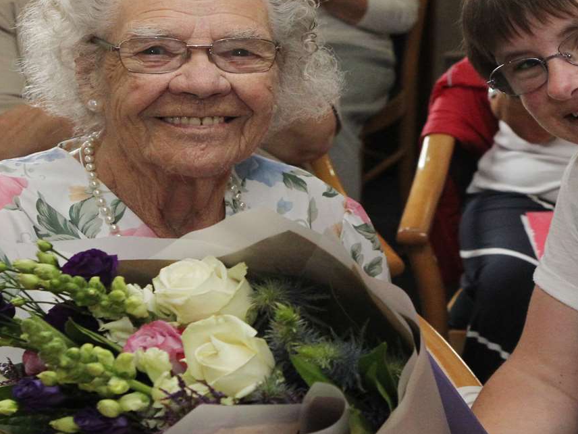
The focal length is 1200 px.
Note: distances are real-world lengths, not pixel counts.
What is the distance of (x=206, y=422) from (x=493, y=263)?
4.84 ft

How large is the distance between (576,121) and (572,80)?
57 millimetres

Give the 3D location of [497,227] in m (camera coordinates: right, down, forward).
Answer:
(0.42, 0.02, 2.37)

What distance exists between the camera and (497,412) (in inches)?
55.5

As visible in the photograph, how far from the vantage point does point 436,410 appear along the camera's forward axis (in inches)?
37.8

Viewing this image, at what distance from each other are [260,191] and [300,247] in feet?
2.07

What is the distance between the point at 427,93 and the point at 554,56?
3353 millimetres

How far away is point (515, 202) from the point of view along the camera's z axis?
2.44 meters

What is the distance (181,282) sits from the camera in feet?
3.07

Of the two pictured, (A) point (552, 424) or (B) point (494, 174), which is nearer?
(A) point (552, 424)

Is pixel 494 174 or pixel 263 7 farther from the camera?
pixel 494 174

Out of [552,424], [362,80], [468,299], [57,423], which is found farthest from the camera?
[362,80]

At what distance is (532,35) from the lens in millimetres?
1279

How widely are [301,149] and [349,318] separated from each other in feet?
3.50

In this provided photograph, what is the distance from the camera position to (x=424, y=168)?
2.35m

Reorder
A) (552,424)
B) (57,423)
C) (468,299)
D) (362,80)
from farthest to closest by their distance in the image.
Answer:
(362,80)
(468,299)
(552,424)
(57,423)

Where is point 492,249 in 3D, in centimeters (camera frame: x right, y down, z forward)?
(39, 6, 231)

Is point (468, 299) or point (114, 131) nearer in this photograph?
point (114, 131)

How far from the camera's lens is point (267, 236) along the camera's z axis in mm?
977

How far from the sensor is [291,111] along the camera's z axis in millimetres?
1589

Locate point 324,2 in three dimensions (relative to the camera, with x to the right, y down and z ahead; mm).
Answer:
(97, -589, 3290)

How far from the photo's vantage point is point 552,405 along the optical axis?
1418 mm

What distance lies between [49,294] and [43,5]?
1.56ft
